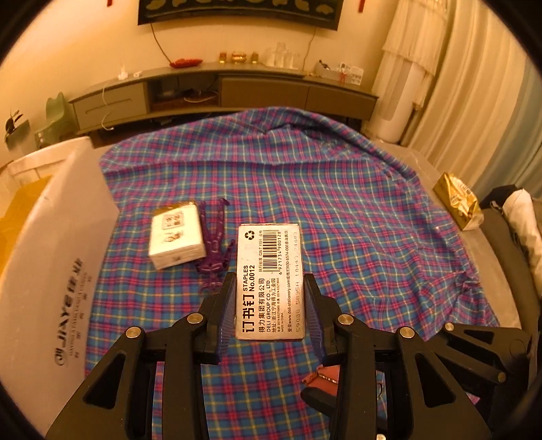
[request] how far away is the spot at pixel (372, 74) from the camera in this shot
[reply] About 143.5 centimetres
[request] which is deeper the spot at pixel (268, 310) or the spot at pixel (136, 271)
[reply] The spot at pixel (136, 271)
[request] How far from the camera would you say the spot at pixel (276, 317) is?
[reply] About 10.3 centimetres
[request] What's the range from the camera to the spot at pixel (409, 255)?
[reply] About 24.3 centimetres
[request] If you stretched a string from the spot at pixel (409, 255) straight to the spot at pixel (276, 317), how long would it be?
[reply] About 23.5 centimetres
